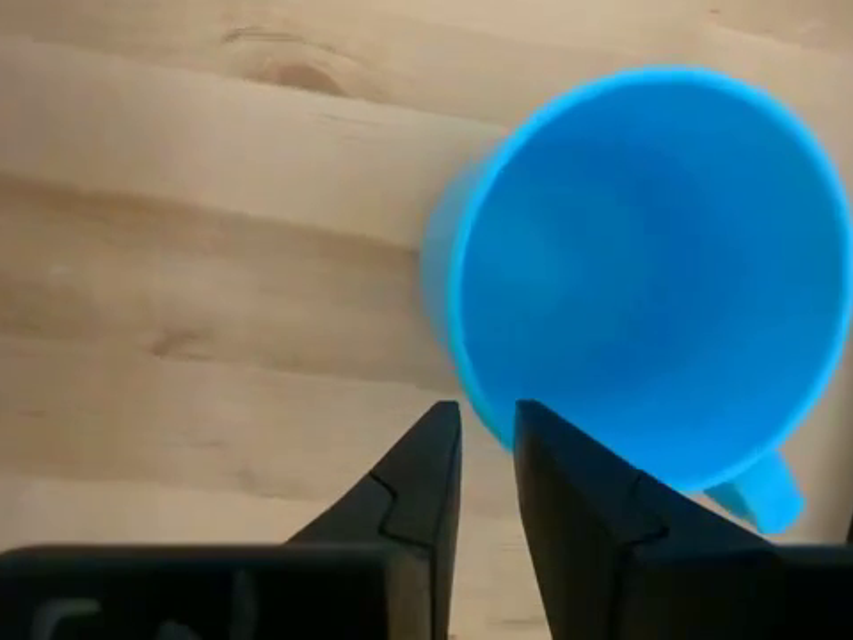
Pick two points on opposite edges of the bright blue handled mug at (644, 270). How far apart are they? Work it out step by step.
Real size: about 11.7 cm
Edges: (439, 202), (844, 338)
Size in pixels = sqrt((844 - 439)^2 + (338 - 202)^2) = 427 px
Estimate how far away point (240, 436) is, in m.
0.197
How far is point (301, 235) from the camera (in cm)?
19.0
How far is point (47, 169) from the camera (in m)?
0.177
